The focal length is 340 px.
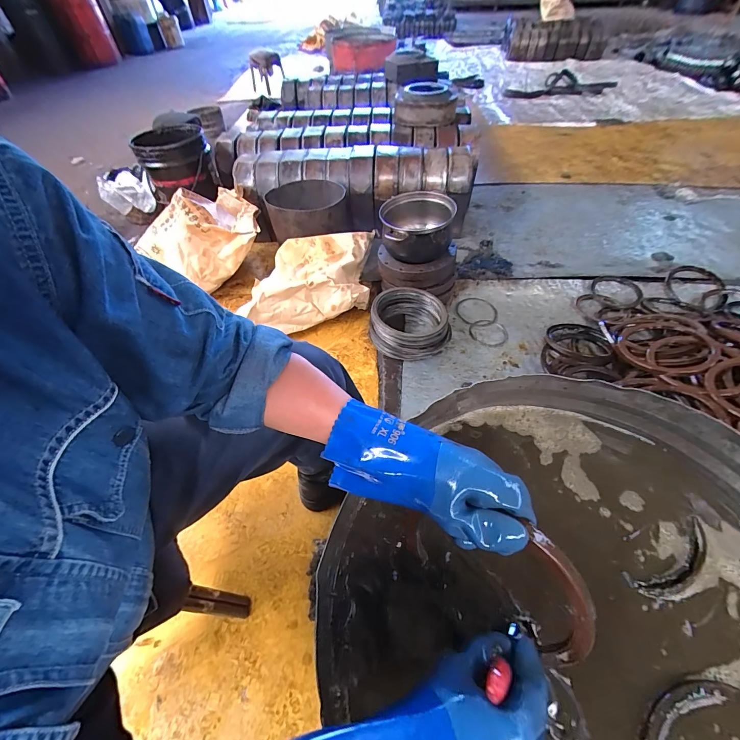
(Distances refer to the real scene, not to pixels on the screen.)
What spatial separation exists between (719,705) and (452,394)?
403 millimetres

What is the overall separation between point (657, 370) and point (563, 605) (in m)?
0.67

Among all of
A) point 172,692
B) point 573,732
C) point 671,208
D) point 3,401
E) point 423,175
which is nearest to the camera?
point 3,401

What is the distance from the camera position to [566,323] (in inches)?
41.14

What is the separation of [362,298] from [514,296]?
51.3 centimetres

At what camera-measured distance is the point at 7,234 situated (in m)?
0.17

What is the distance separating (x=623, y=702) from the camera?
0.34m

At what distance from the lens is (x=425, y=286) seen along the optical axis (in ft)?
3.36

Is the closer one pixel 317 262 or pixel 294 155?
pixel 317 262

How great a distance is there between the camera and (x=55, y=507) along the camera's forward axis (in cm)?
20.2

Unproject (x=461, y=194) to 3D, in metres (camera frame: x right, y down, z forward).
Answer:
(0.355, -0.681, 1.309)

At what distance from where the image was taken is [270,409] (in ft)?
1.15

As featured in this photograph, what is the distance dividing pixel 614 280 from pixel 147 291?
54.94 inches

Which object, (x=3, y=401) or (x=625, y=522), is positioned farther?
(x=625, y=522)

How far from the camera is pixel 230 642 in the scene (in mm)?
613

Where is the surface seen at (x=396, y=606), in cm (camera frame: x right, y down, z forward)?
(3.1, 27.7, 39.6)

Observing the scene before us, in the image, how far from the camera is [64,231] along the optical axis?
7.66 inches

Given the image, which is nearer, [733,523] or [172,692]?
[733,523]

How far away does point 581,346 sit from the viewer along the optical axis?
104.0 centimetres

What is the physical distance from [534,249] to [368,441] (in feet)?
4.56

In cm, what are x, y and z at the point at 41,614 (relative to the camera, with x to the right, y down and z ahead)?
(-17.5, 13.0, 18.0)

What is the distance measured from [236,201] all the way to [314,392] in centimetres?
123.3

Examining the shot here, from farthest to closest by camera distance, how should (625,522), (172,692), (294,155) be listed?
(294,155)
(172,692)
(625,522)
